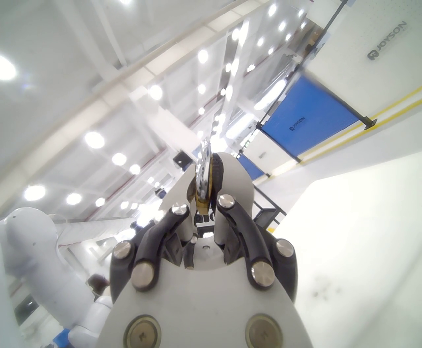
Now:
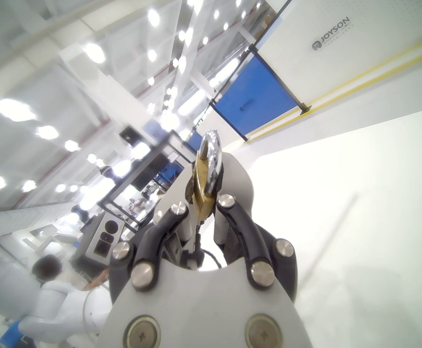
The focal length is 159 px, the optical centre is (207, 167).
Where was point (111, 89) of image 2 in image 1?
[168, 121]
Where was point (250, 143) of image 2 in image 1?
[304, 164]
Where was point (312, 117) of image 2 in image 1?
[379, 132]
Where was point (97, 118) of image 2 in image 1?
[156, 145]
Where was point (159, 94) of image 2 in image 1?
[208, 121]
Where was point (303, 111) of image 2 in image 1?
[367, 126]
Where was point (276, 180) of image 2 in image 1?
[336, 212]
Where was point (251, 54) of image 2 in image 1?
[298, 73]
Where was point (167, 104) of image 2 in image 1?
[215, 130]
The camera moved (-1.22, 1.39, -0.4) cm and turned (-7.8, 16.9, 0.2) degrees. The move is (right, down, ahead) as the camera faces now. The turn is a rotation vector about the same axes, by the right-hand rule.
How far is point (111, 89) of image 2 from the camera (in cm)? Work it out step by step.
In image 1: (168, 121)
Lens distortion: small
Without the rotation = (168, 121) rotated by (7.8, -16.9, -0.2) degrees = (108, 88)
Parallax in x = 108 - 111 = -3 px, too small to triangulate
Depth by eye: about 246.7 cm
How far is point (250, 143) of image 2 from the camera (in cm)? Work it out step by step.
In image 1: (304, 164)
Lens distortion: small
Without the rotation = (304, 164) rotated by (7.8, -16.9, -0.2) degrees = (249, 143)
Parallax in x = 249 - 250 = -1 px, too small to triangulate
Depth by eye: about 320.8 cm
